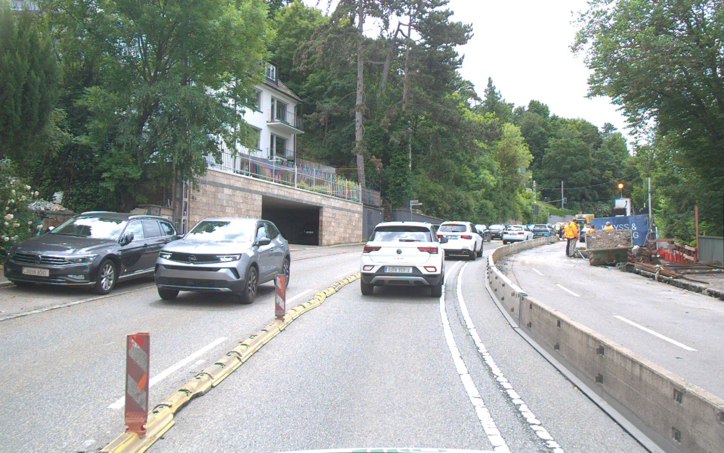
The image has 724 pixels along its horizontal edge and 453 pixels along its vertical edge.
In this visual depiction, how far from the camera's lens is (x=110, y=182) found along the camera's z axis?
20.8 m

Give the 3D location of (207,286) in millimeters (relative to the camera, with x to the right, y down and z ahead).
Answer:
(-2956, 1113, 11196)

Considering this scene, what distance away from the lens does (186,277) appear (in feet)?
37.5

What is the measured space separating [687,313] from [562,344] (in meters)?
5.67

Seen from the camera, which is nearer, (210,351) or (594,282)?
(210,351)

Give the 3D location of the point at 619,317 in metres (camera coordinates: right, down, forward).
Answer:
(4.38, 1.56, 10.60)

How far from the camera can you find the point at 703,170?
24729mm

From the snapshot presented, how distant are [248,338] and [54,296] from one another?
4952 mm

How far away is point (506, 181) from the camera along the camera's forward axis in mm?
78225

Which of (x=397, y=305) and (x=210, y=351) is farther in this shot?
(x=397, y=305)

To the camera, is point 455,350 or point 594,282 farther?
point 594,282

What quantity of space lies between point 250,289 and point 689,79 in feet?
67.6

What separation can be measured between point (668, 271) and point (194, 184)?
15667 millimetres

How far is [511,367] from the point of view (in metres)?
6.74

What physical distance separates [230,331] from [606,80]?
66.1 feet

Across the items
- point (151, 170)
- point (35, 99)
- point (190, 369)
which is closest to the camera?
point (190, 369)

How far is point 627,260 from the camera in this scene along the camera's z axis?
82.7 feet

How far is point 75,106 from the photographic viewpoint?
2131cm

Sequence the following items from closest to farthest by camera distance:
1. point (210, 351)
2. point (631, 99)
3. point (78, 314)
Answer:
point (210, 351) → point (78, 314) → point (631, 99)

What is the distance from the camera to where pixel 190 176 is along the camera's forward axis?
808 inches

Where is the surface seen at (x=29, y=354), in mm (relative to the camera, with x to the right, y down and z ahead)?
(-3723, 1378, 6705)

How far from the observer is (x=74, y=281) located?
1097 centimetres

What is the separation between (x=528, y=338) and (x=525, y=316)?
69 centimetres
